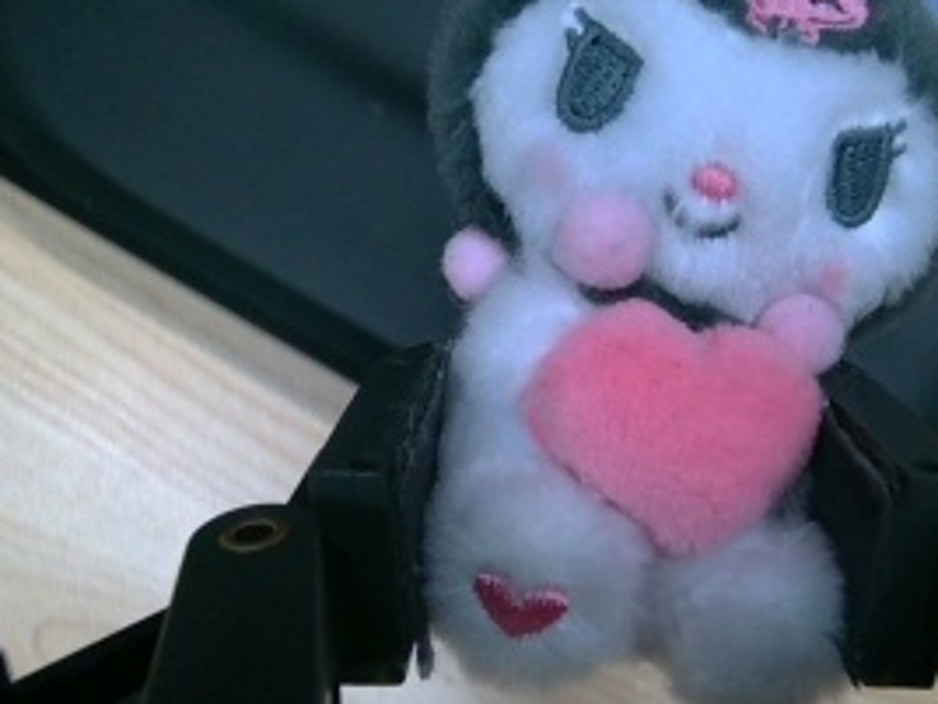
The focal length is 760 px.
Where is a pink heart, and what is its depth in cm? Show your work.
Pixel: (677, 411)
Edges: (579, 328), (778, 490)
Apparent size = √((778 - 579)² + (490 - 328)²) = 257 px
True size ≈ 2.5 cm
Depth = focal length · true size / apparent size = 760 · 2.5 / 257 = 7.4 cm
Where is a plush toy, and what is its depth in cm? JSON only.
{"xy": [705, 113], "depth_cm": 7.2}
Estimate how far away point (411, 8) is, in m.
0.19
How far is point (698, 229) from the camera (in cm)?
7.3
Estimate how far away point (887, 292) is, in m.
0.08
